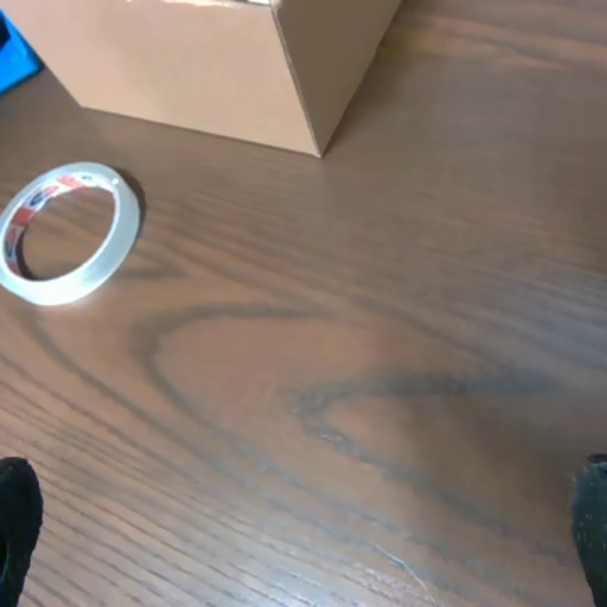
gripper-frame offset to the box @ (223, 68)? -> Left by 4.2 centimeters, up by 6.4 centimeters, forward by 23.3 centimeters.
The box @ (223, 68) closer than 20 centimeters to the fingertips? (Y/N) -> N.
